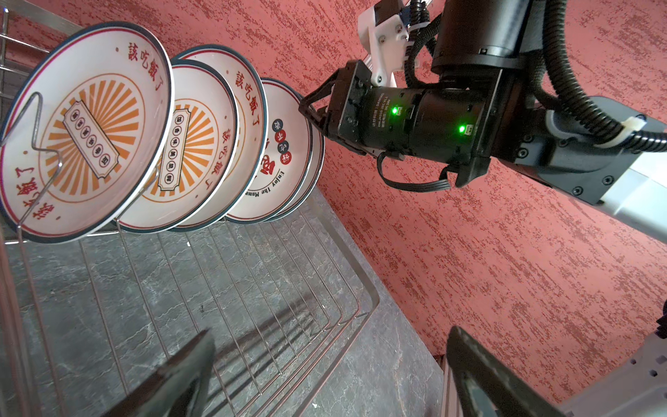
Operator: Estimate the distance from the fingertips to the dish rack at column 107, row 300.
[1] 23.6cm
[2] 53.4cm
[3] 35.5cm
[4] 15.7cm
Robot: 1
